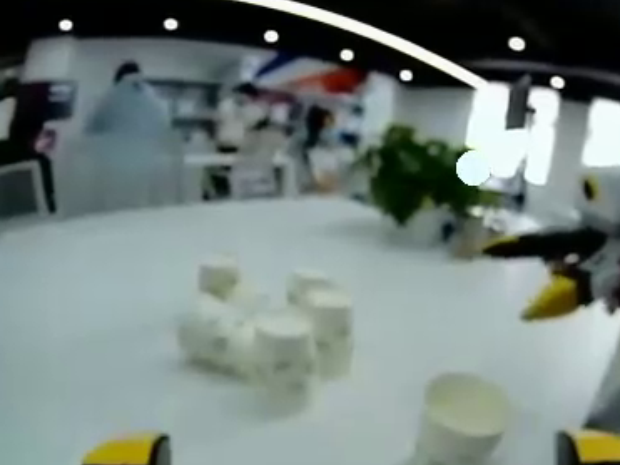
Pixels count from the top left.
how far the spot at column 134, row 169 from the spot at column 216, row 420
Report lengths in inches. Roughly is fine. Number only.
40
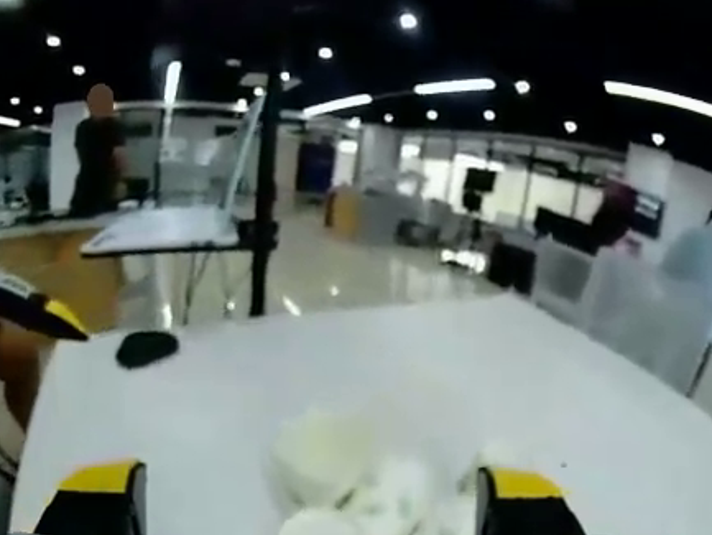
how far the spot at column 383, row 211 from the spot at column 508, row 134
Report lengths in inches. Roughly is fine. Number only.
95
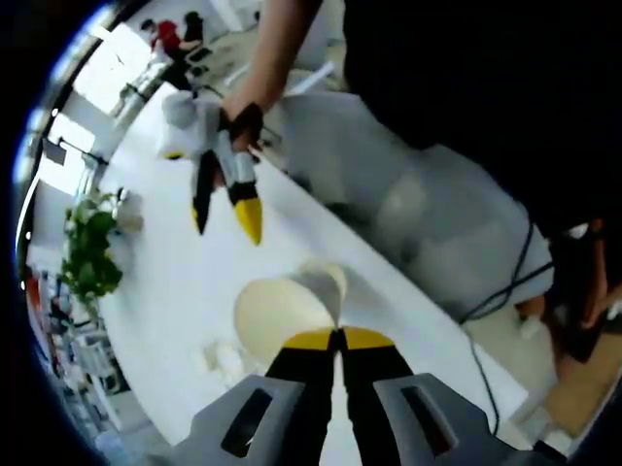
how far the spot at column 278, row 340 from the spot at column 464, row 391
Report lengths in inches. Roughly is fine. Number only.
14
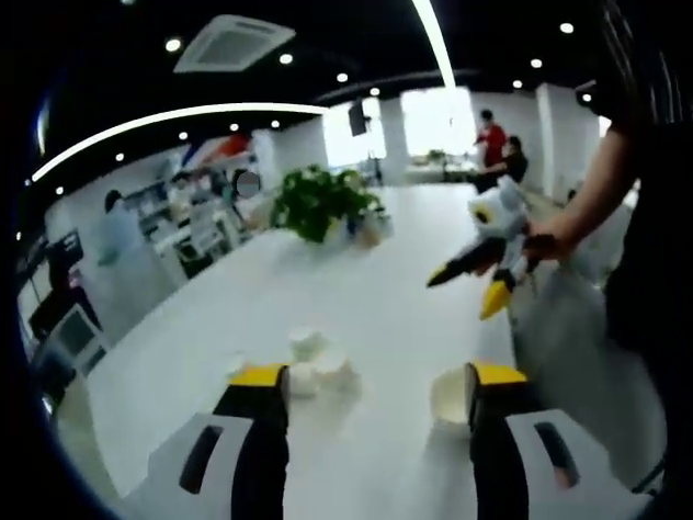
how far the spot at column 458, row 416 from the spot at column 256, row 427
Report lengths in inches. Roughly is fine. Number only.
8
